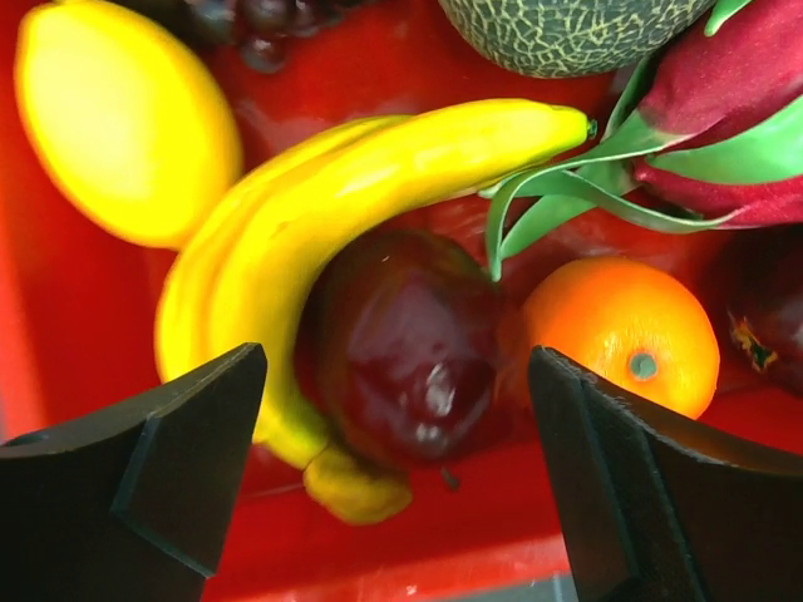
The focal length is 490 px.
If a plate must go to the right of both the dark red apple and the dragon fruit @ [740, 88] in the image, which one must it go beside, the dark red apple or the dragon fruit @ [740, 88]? the dragon fruit
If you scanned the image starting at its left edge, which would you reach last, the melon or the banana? the melon
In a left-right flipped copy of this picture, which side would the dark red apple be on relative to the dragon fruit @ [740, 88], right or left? right
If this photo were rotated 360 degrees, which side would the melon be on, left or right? right
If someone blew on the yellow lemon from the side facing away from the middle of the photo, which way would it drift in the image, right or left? right
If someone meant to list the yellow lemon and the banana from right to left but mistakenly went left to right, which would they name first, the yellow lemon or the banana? the yellow lemon
